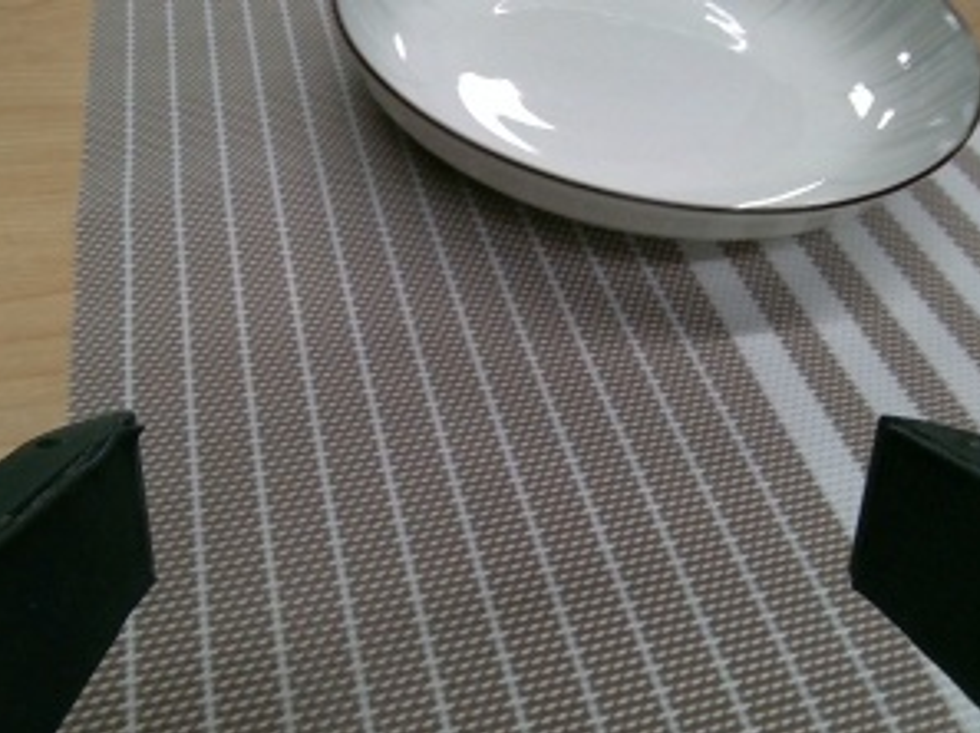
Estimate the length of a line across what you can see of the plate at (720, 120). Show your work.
Physical span ≈ 14.4 cm
Opposite edges: (397, 118), (975, 118)
Apparent span = 975 - 397 = 578 px
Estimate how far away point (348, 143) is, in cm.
20.5
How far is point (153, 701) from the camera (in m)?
0.120
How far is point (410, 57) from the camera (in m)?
0.215
